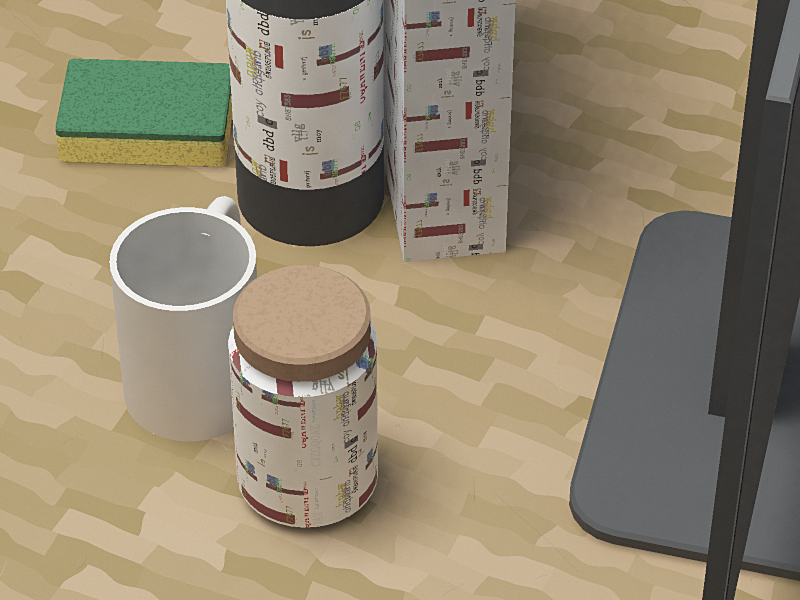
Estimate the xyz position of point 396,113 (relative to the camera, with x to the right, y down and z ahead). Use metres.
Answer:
(-0.002, -0.092, 1.364)

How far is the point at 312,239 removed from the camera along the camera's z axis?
1406 mm

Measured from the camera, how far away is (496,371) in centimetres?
135.0

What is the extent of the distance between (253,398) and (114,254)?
4.29 inches

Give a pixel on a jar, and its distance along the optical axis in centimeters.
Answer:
(304, 396), 121.0 centimeters

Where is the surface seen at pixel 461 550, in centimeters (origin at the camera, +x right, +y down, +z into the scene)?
(2.8, 11.5, 127.2)

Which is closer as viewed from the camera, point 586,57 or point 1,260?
point 1,260

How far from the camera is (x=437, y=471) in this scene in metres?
1.30

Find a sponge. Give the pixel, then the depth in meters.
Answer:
(145, 112), 1.444 meters

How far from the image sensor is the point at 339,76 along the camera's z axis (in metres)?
1.33

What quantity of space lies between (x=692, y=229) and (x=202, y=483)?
289 mm

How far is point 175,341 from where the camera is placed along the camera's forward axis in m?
1.27

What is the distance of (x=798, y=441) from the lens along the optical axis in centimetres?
130.5

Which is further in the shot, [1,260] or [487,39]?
[1,260]

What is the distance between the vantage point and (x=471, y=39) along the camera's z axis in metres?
1.30

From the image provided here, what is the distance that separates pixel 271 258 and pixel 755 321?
0.51m

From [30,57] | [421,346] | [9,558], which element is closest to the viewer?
[9,558]

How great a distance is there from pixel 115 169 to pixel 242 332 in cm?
26.6

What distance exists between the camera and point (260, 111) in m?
1.35
